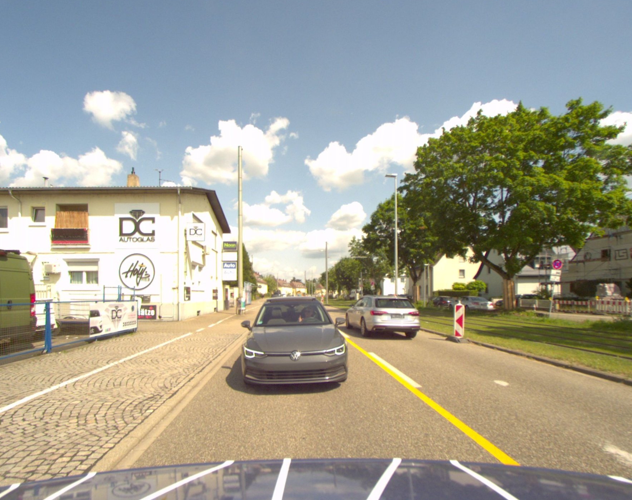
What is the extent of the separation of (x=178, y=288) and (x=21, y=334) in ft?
35.0

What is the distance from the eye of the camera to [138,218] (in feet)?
57.1

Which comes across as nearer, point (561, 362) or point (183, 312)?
point (561, 362)

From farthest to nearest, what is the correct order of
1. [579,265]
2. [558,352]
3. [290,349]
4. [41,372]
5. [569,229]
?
1. [579,265]
2. [569,229]
3. [558,352]
4. [41,372]
5. [290,349]

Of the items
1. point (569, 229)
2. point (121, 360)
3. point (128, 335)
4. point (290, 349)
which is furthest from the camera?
point (569, 229)

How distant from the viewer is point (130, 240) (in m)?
17.2

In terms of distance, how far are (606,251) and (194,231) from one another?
36.8 m

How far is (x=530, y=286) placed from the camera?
4380cm

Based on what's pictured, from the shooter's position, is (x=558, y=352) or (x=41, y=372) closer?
(x=41, y=372)

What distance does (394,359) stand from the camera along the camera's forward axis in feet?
25.8

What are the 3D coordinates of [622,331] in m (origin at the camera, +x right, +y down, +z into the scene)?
(12.44, 3.43, 14.15)

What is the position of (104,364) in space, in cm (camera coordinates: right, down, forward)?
(-494, 263, 682)

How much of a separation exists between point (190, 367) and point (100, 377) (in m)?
1.76

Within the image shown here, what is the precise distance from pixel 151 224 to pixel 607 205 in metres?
24.7

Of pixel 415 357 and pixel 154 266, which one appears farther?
pixel 154 266

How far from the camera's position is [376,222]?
41.5 metres

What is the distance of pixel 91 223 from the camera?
677 inches

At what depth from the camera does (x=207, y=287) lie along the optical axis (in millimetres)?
22353

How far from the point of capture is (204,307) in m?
21.0

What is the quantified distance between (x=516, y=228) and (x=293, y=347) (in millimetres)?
20667

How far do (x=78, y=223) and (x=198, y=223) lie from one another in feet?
21.7

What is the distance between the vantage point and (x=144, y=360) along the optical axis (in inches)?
290

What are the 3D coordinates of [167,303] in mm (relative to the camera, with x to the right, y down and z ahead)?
(-8237, 2927, 16988)
